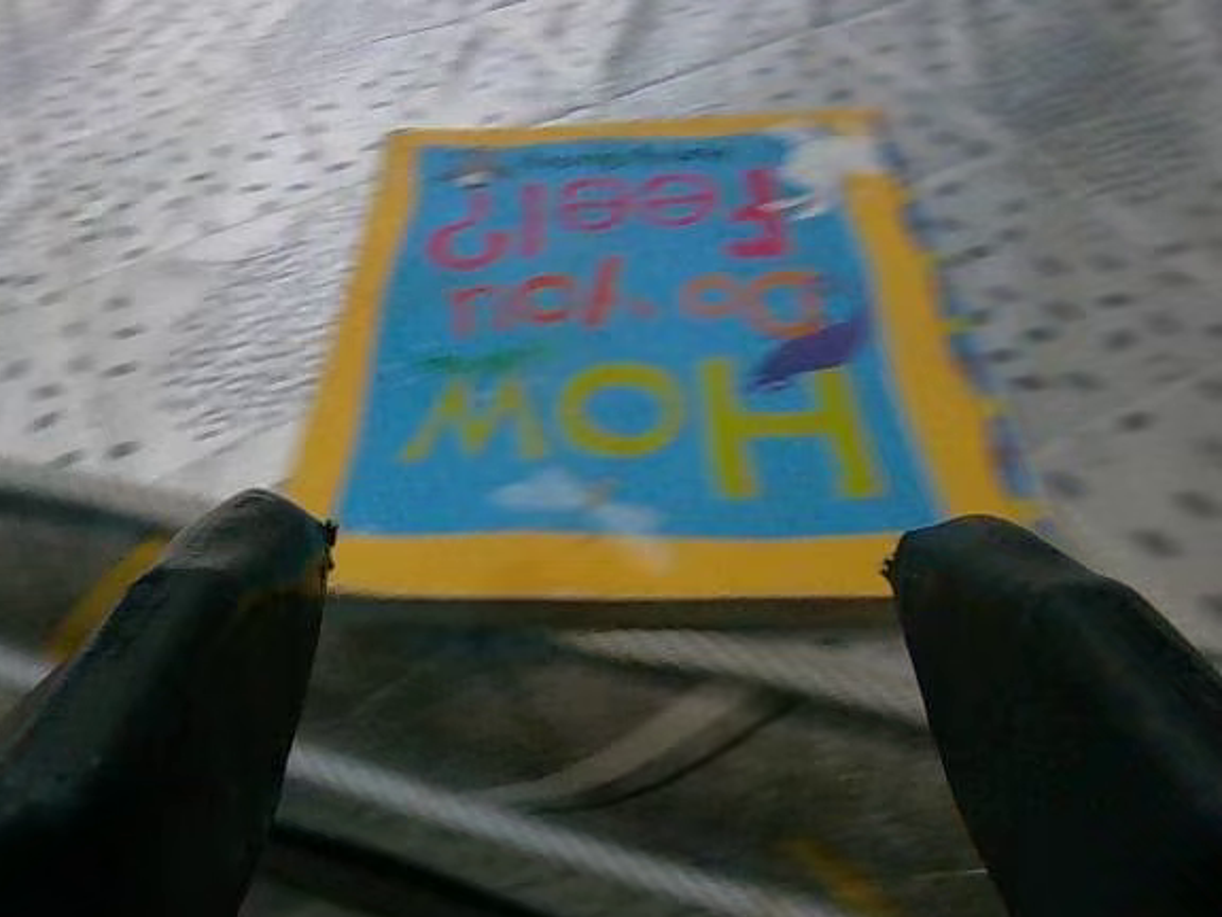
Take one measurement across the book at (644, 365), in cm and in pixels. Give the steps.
True size ≈ 17.2 cm
Edge pixels: (322, 381), (972, 349)
Size in the image = √((972 - 322)² + (381 - 349)²) = 651 px
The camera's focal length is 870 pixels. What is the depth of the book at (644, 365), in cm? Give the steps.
Distance = focal length × true size / size in the image = 870 × 17.2 / 651 = 23.0 cm
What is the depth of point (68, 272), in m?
0.299
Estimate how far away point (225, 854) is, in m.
0.074
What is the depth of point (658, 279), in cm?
24.9
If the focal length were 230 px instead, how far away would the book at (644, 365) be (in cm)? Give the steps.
Distance = focal length × true size / size in the image = 230 × 17.2 / 651 = 6.1 cm
